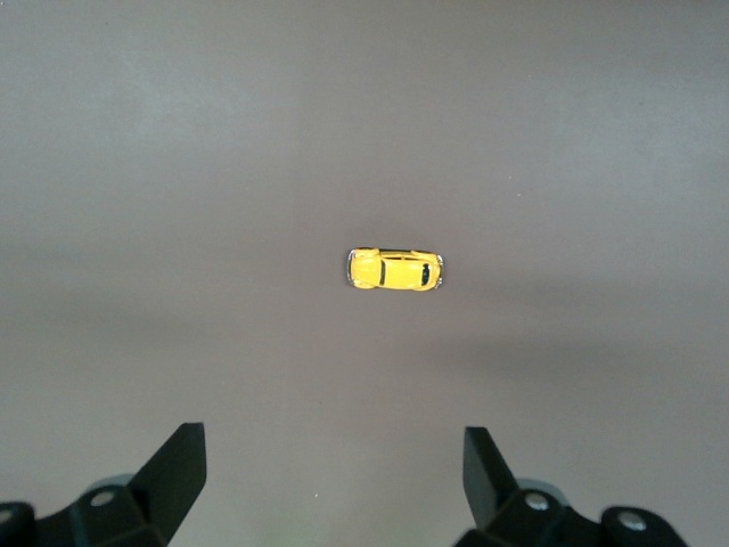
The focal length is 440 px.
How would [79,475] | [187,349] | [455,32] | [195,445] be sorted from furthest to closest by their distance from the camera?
1. [79,475]
2. [187,349]
3. [455,32]
4. [195,445]

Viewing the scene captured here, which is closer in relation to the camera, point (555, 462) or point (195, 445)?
point (195, 445)

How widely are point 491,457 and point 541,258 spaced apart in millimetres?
453

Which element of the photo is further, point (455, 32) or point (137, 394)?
point (137, 394)

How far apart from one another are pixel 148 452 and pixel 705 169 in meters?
0.788

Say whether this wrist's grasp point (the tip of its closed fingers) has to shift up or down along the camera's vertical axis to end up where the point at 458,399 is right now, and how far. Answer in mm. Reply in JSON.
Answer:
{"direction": "down", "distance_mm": 102}

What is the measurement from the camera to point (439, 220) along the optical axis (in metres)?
0.527

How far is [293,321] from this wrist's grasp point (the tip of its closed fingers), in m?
0.399

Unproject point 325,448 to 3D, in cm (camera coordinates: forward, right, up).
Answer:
(59.1, -5.7, -23.3)

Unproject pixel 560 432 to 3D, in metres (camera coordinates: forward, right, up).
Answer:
(0.582, 0.257, -0.209)

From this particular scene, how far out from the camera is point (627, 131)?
0.503 m

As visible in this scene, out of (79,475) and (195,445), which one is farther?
(79,475)

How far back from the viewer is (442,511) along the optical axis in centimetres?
60.9

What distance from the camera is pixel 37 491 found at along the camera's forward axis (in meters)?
0.607

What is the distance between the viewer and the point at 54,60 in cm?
48.9

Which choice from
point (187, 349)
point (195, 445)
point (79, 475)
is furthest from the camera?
point (79, 475)

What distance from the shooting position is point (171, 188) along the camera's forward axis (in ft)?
1.702

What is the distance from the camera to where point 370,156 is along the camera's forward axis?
51.1 centimetres

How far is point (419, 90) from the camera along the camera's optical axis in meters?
0.495

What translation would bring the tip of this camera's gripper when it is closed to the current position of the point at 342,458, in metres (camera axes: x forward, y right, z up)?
(0.430, -0.023, -0.188)

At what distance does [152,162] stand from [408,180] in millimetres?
301

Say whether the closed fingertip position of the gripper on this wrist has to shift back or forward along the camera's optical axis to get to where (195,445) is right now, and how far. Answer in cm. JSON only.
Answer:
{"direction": "back", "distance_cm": 1.9}

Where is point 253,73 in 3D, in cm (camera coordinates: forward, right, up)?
(49.1, -12.8, 22.6)

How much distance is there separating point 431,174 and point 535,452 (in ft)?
1.293

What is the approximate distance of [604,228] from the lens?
527 millimetres

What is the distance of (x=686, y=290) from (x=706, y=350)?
0.087m

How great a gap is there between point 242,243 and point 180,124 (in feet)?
0.496
